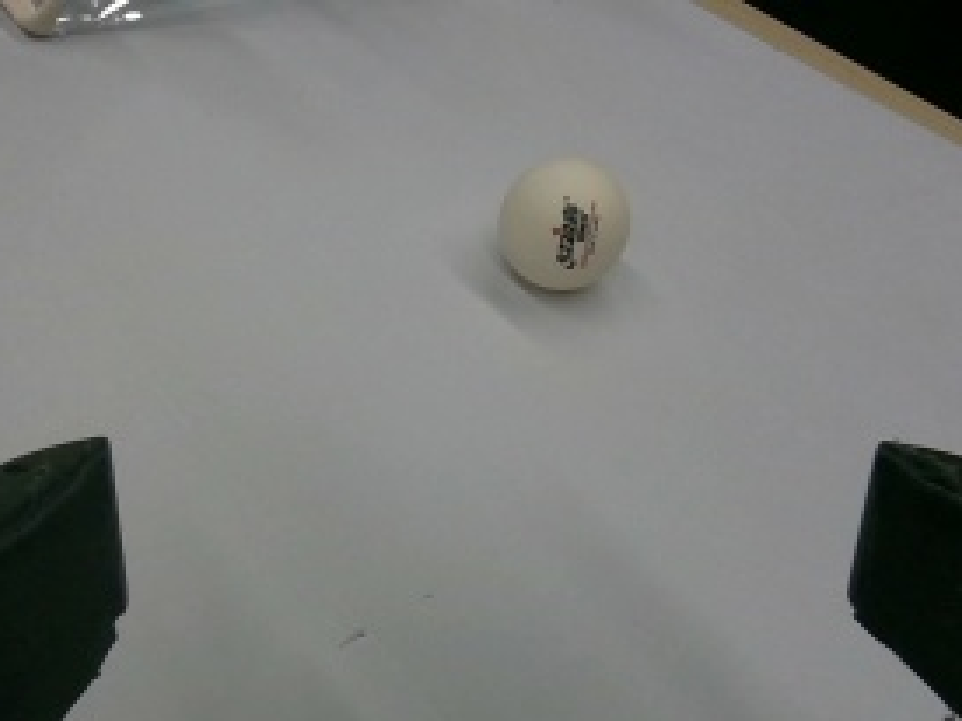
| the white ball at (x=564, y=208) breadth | 0.04 m. |
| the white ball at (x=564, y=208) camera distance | 0.22 m. |
